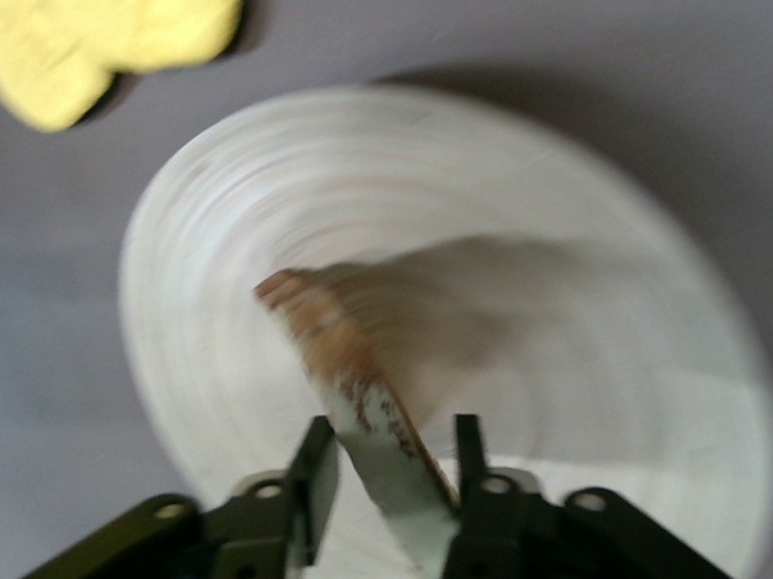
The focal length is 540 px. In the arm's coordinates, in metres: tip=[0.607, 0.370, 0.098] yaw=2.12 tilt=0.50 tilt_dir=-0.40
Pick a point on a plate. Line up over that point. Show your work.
Plate: pixel (526, 290)
Going straight down, the gripper lands at: (393, 443)
Error right in the picture ≈ 0.017 m
Error up in the picture ≈ 0.008 m
Picture right, in the arm's axes = (cos(yaw), sin(yaw)) = (cos(2.12), sin(2.12)) = (-0.522, 0.853)
Picture up, in the arm's axes = (-sin(yaw), cos(yaw)) = (-0.853, -0.522)
Move = error right × picture right + error up × picture up = 0.017 × (-0.522, 0.853) + 0.008 × (-0.853, -0.522) = (-0.016, 0.010) m
Target = tip + move = (0.607, 0.370) + (-0.016, 0.010) = (0.591, 0.380) m
Length of the move = √((-0.016)² + 0.010²) = 0.019 m
Lined up already (within 0.02 m)? 0.019 < 0.02, so yes
